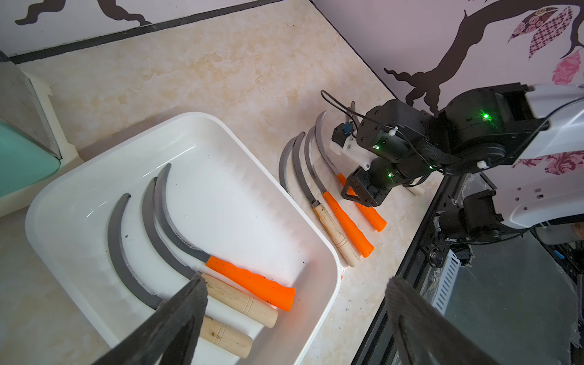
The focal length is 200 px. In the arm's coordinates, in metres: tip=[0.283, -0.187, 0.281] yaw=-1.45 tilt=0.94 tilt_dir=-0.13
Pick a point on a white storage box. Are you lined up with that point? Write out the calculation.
White storage box: pixel (328, 262)
Spot straight below the gripper: (240, 279)
Error right in the image ≈ 0.134 m
Error up in the image ≈ 0.023 m
Image right, in the arm's axes = (cos(yaw), sin(yaw)) = (cos(-1.45), sin(-1.45)) = (0.121, -0.993)
Image up, in the arm's axes = (-sin(yaw), cos(yaw)) = (0.993, 0.121)
Move = error right × image right + error up × image up = 0.134 × (0.121, -0.993) + 0.023 × (0.993, 0.121) = (0.039, -0.130) m
New position = tip + move = (0.283, -0.187) + (0.039, -0.130) = (0.322, -0.317) m
Length of the move = √(0.039² + (-0.130)²) = 0.136 m
Lined up (within 0.02 m)? 0.136 ≥ 0.02, so no
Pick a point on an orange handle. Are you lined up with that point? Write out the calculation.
Orange handle: pixel (249, 280)
Spot straight below the gripper: (240, 279)
Error right in the image ≈ 0.014 m
Error up in the image ≈ -0.002 m
Image right, in the arm's axes = (cos(yaw), sin(yaw)) = (cos(-1.45), sin(-1.45)) = (0.121, -0.993)
Image up, in the arm's axes = (-sin(yaw), cos(yaw)) = (0.993, 0.121)
Move = error right × image right + error up × image up = 0.014 × (0.121, -0.993) + (-0.002) × (0.993, 0.121) = (0.000, -0.014) m
New position = tip + move = (0.283, -0.187) + (0.000, -0.014) = (0.283, -0.201) m
Length of the move = √(0.000² + (-0.014)²) = 0.014 m
Lined up (within 0.02 m)? 0.014 < 0.02, so yes
